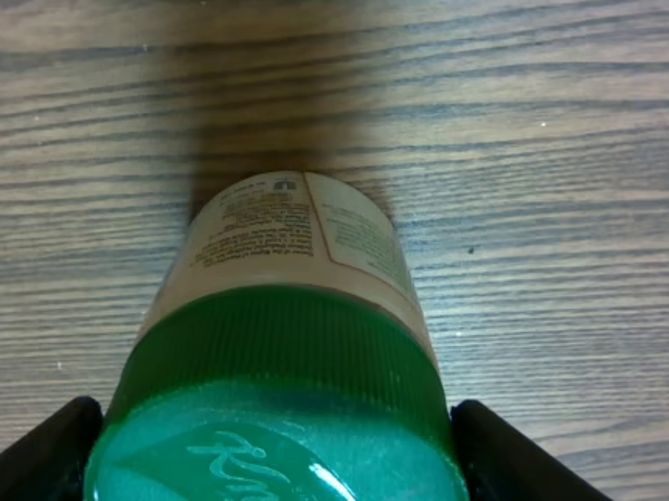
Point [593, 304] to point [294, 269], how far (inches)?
4.8
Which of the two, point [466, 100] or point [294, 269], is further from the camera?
point [466, 100]
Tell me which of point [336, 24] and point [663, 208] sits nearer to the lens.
point [336, 24]
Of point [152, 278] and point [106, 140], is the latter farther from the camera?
No
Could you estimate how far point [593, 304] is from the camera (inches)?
6.8
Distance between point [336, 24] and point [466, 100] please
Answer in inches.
1.6
